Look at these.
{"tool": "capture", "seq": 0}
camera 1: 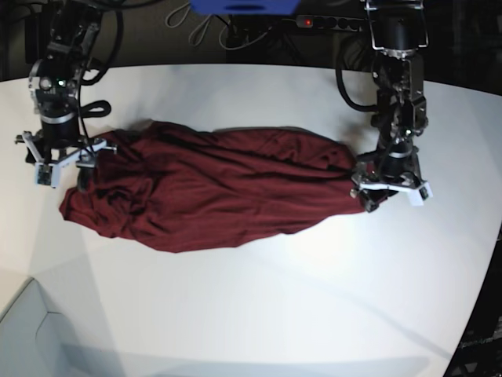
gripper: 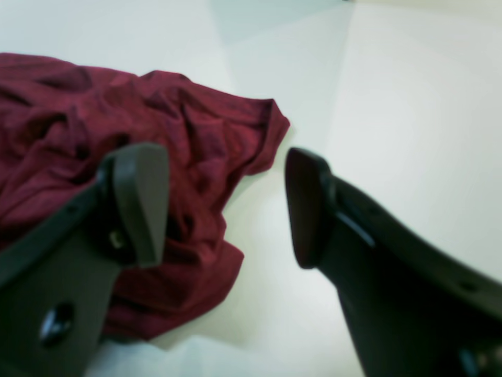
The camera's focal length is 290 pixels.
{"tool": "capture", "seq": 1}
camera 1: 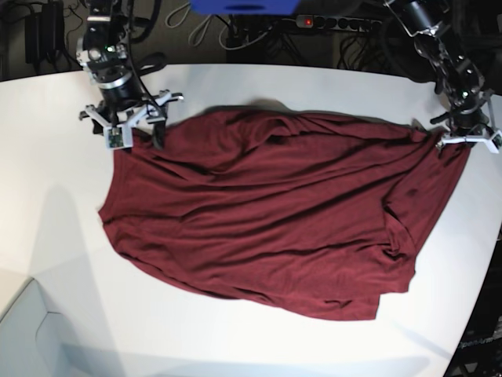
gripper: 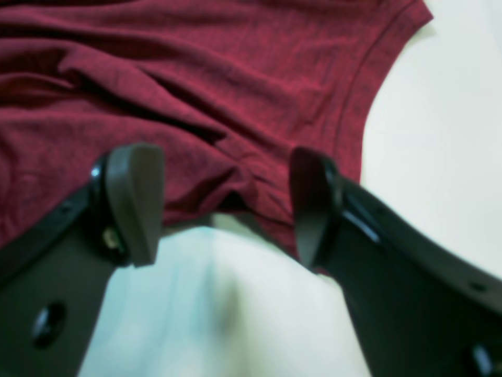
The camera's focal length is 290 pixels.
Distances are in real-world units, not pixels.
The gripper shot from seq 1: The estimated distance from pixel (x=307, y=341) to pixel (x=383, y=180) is 10 centimeters.
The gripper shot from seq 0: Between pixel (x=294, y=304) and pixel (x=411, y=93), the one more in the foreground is pixel (x=294, y=304).
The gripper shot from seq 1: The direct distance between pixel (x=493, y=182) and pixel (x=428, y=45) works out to 10 centimeters.
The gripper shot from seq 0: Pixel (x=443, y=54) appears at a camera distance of 37 centimeters.
